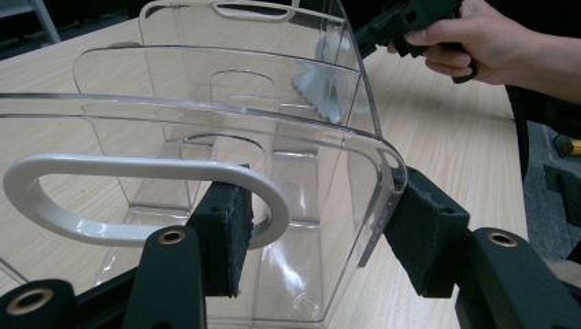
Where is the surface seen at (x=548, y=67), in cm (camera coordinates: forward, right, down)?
(28.6, 25.0, -9.4)

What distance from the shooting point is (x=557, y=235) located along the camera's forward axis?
1113mm

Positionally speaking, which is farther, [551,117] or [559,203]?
[559,203]

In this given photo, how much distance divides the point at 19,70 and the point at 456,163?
1.688 feet

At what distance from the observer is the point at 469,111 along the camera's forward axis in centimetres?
36.8

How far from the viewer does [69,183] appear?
0.793 feet

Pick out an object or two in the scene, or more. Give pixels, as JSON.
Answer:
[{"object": "organizer", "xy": [274, 137]}]

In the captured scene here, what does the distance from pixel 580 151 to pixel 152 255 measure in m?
1.985

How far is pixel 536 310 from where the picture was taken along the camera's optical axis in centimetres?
4.9

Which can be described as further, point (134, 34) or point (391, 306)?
point (134, 34)

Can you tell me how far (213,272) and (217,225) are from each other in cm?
1.3

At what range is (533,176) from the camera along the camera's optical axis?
135.1 centimetres

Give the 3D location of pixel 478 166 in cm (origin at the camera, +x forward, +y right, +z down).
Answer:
(29.4, 18.7, 0.2)

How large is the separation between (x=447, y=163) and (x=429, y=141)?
3.4 centimetres

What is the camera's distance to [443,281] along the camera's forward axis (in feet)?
0.251

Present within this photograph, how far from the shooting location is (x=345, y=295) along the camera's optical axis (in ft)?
0.628

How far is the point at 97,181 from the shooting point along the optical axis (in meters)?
0.244

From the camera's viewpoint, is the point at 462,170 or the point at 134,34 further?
the point at 134,34
